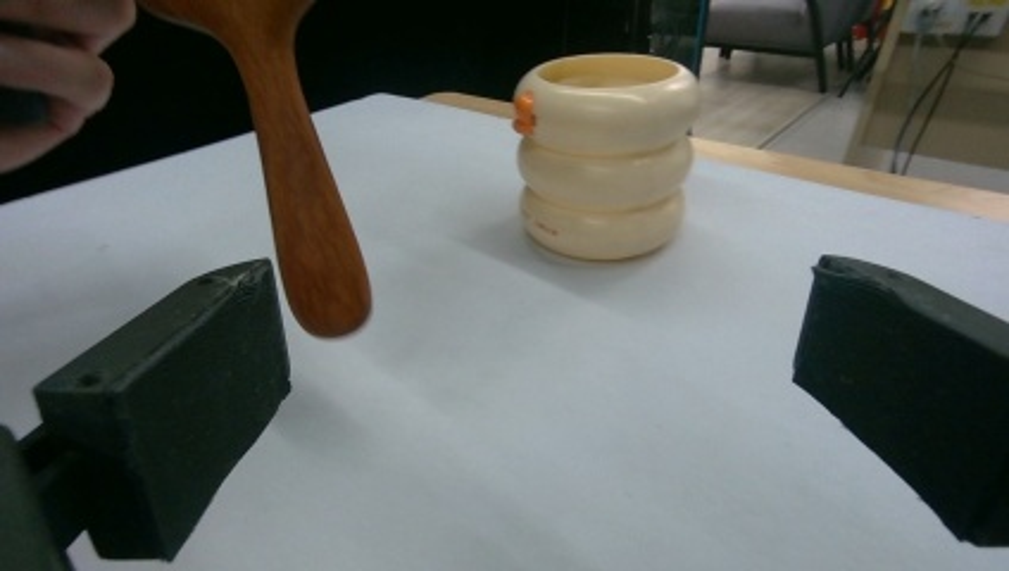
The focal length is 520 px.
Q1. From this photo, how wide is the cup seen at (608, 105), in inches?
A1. 3.8 inches or so.

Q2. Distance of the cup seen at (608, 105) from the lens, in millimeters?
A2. Approximately 254 millimeters.

